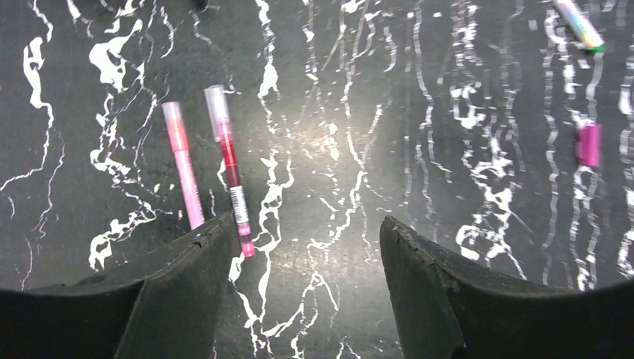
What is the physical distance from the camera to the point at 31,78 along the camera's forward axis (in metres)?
0.243

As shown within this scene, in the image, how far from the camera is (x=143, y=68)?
0.841 feet

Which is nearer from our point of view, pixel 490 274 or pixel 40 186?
pixel 490 274

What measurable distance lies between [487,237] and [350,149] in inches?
6.33

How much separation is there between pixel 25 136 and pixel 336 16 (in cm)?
26.7

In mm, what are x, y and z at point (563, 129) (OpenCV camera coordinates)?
(255, -54, 322)

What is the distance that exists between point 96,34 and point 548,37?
1.348 feet

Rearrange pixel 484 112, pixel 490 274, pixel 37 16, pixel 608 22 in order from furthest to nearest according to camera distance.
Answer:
pixel 608 22, pixel 484 112, pixel 37 16, pixel 490 274

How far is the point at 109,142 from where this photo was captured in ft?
0.832

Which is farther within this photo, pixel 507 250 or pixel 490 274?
pixel 507 250

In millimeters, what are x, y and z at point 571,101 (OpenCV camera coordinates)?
(264, -82, 323)

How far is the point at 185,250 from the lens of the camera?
9.6 cm

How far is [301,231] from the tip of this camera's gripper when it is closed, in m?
0.134

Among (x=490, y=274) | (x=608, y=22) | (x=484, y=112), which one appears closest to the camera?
(x=490, y=274)

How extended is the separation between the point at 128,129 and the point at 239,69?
101mm

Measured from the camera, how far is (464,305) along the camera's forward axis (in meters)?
0.068

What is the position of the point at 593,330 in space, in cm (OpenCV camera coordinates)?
(3.6, 1.9, 4.1)

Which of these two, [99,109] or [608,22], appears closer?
[99,109]

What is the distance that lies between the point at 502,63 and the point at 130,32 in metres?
0.333

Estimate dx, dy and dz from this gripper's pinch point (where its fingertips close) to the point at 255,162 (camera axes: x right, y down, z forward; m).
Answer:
(-0.045, -0.034, 0.124)

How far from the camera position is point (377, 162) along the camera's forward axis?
291mm

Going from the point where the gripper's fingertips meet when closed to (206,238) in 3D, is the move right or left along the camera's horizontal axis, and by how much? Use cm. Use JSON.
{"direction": "left", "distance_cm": 3.3}

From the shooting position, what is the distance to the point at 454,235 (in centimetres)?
30.5

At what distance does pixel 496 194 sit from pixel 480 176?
2.5 centimetres

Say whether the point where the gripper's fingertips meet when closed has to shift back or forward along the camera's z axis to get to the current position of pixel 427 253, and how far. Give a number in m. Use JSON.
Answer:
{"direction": "back", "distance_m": 0.054}

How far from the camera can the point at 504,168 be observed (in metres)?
0.312

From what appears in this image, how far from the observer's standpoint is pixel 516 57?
0.312 meters
